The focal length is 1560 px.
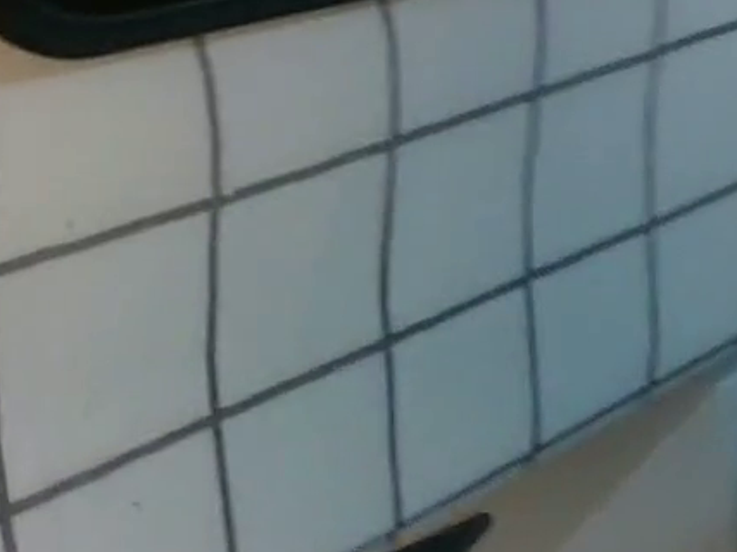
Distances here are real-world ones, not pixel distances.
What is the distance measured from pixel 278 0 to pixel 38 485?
3.50 inches

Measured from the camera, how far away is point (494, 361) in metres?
0.343

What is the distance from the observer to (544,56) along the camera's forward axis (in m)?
0.335

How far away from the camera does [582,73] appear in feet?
1.143

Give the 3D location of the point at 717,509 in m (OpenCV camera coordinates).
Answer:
(0.098, 0.067, 0.471)

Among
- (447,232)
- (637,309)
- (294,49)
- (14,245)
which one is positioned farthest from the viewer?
(637,309)

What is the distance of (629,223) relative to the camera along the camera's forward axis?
1.231 feet

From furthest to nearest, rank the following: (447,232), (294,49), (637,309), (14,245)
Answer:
1. (637,309)
2. (447,232)
3. (294,49)
4. (14,245)

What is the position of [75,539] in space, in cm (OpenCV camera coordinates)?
(-4.8, 4.3, 25.2)

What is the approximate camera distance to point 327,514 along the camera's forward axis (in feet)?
1.003

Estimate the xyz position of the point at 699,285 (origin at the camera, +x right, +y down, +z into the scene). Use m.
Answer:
(0.081, 0.002, 0.409)

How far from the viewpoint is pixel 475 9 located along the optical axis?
0.314 meters

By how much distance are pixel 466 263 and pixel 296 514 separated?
2.59 inches

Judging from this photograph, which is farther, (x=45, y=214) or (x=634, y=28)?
(x=634, y=28)

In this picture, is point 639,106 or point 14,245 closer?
point 14,245

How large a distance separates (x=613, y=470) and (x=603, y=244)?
84 mm

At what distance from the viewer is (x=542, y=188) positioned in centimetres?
34.5

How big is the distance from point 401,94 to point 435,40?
1.4 centimetres

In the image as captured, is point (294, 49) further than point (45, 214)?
Yes

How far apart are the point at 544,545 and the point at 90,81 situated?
0.221m

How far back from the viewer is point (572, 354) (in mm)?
367

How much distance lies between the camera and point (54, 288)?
238mm

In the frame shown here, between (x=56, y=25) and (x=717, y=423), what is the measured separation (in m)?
0.287
